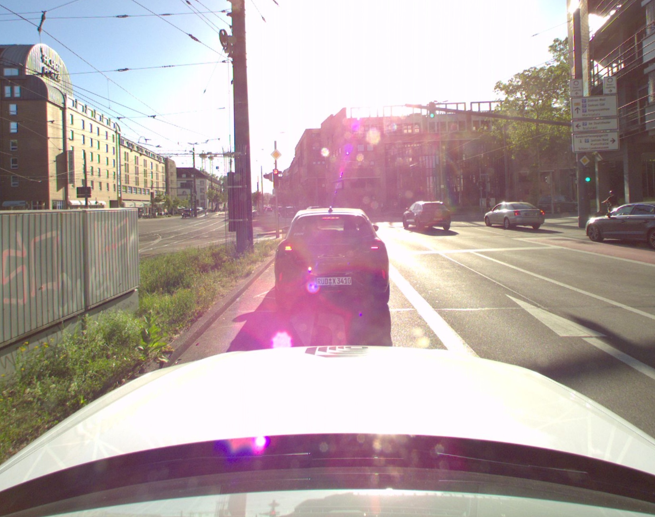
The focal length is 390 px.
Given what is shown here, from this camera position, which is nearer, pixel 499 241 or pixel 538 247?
pixel 538 247

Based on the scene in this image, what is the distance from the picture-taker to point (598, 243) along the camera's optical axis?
1311 cm

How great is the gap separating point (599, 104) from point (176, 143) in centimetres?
2318

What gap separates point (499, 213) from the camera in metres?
21.9

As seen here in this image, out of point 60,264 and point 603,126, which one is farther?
point 603,126

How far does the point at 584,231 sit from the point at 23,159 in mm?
72721

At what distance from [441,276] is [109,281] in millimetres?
5831

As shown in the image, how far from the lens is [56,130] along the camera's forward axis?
200ft

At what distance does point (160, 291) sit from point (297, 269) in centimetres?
284

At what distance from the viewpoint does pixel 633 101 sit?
69.3 ft

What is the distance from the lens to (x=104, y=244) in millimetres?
4555

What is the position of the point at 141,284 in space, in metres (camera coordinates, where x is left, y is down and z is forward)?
(2.61, 0.34, 5.57)

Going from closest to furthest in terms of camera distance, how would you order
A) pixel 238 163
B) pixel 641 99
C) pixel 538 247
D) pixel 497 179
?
pixel 238 163, pixel 538 247, pixel 641 99, pixel 497 179

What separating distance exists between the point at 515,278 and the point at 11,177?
74530mm

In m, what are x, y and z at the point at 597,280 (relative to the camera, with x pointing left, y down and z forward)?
(-5.03, 0.38, 7.27)

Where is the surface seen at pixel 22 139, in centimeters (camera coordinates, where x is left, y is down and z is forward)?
(4696, -1819, 5789)

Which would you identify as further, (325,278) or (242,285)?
(242,285)

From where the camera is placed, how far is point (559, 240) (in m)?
14.2

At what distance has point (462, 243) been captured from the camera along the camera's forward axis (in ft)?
45.6

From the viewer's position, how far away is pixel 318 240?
5.46 m

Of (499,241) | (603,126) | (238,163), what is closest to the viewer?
(238,163)

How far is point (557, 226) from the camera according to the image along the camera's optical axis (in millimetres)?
21571

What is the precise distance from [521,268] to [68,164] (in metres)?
75.2
